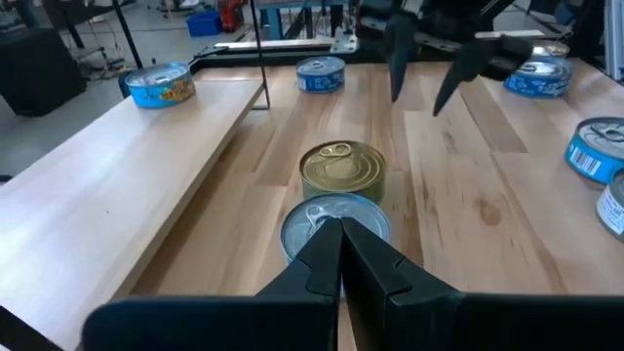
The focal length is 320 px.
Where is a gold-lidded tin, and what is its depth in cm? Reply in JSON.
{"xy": [343, 164], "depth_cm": 30.6}
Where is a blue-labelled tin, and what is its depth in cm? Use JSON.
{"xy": [161, 86], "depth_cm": 41.0}
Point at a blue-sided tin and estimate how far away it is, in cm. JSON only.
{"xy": [595, 151], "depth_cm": 29.7}
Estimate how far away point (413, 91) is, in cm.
50.3
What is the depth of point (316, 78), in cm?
51.1
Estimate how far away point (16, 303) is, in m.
0.203
